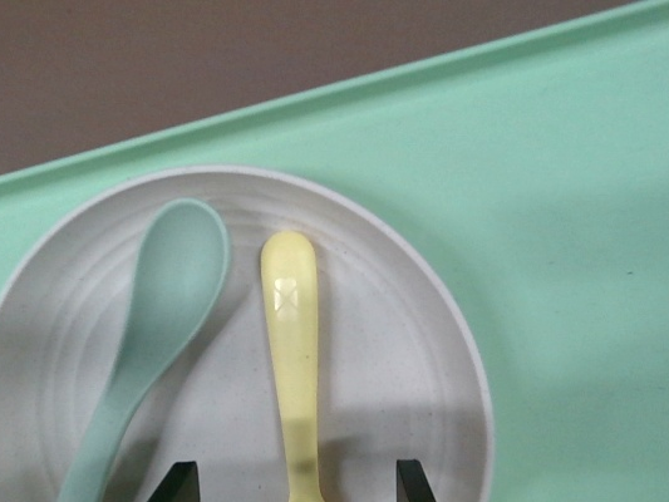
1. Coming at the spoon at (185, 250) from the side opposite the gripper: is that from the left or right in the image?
left
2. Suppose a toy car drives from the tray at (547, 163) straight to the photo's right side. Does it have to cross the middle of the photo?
no
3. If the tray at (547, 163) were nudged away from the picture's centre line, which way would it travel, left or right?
right
